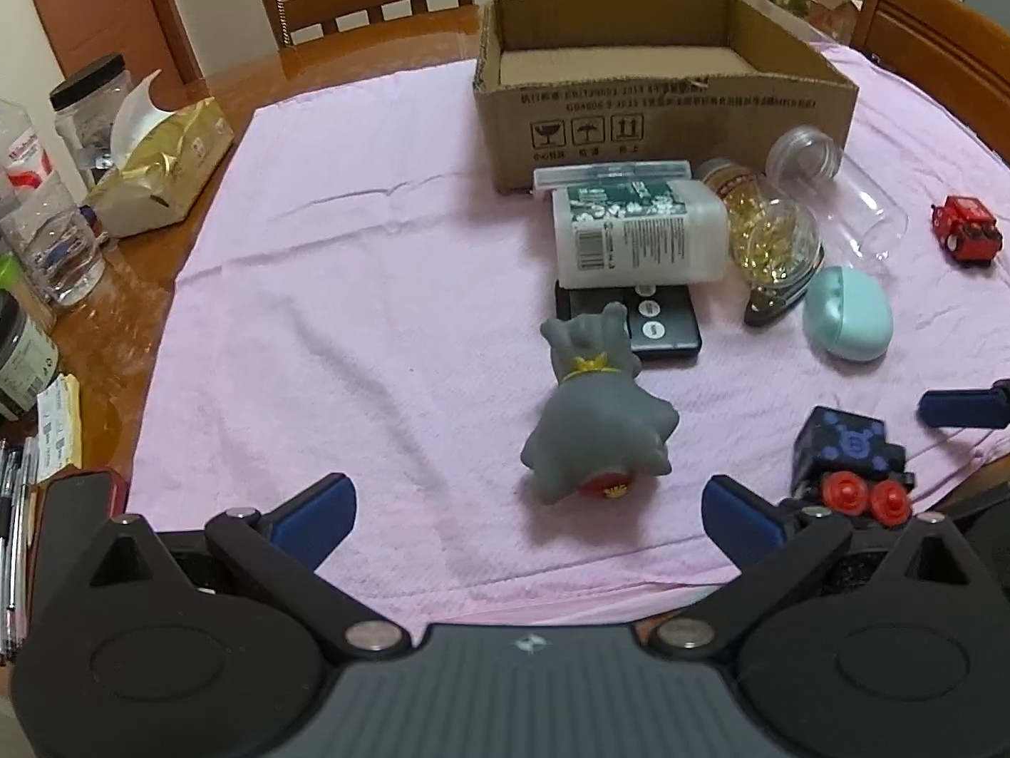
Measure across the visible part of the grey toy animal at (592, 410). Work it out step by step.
Real span ≈ 7.1 cm
Edges: (569, 320), (615, 495)
Span in pixels = √((615 - 569)² + (495 - 320)²) = 181 px
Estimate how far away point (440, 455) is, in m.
0.23
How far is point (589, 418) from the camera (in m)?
0.19
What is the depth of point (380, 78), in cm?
48.4
